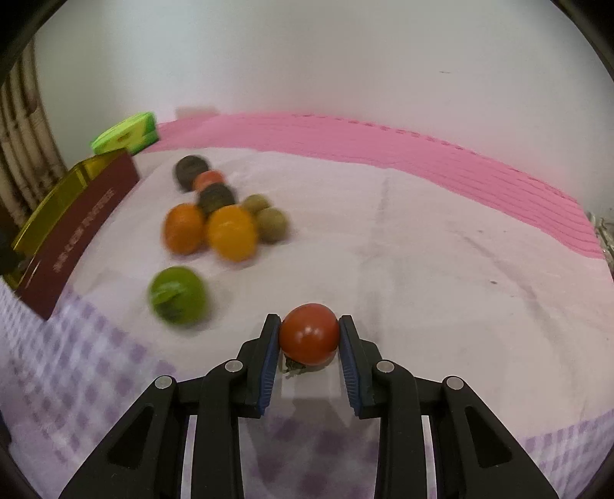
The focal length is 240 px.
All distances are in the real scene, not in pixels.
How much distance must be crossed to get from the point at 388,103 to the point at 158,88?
0.49 meters

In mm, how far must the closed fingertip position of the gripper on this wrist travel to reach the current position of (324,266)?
48

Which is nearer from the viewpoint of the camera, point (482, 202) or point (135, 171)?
point (482, 202)

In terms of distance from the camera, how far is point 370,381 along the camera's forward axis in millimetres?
73

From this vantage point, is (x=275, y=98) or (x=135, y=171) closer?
(x=135, y=171)

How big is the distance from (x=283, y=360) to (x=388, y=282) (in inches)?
3.35

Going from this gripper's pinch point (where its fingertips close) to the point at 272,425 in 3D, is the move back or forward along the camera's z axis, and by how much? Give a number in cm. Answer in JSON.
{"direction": "back", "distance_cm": 2.9}

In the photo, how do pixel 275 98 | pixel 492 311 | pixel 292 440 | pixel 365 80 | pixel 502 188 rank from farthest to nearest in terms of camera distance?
pixel 275 98
pixel 365 80
pixel 502 188
pixel 492 311
pixel 292 440

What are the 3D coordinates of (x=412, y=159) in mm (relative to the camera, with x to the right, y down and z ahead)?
(134, -129, 264)

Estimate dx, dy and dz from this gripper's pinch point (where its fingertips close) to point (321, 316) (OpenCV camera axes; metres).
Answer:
(0.005, -0.011, -0.023)

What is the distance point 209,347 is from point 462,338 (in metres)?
0.16

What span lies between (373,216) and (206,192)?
13.9 centimetres

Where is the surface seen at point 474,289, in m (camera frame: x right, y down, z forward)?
(0.127, 0.023, 0.147)

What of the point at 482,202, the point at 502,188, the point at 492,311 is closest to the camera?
the point at 492,311

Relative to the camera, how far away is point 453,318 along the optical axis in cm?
13.5

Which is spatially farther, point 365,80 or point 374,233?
point 365,80

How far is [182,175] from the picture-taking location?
20.9 centimetres

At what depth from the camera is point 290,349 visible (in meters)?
0.10

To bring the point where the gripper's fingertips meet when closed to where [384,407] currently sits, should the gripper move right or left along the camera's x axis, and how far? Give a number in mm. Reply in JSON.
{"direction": "right", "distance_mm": 24}

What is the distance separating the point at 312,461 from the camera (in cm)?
8.7

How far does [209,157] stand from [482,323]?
0.34 metres

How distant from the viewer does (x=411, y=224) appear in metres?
0.19

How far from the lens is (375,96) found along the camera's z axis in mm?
298

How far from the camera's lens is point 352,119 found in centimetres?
34.0

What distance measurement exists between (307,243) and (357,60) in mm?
311

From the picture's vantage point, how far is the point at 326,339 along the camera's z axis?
102 millimetres

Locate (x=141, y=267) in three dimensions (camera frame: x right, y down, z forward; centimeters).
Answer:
(-13.8, 0.7, 16.2)
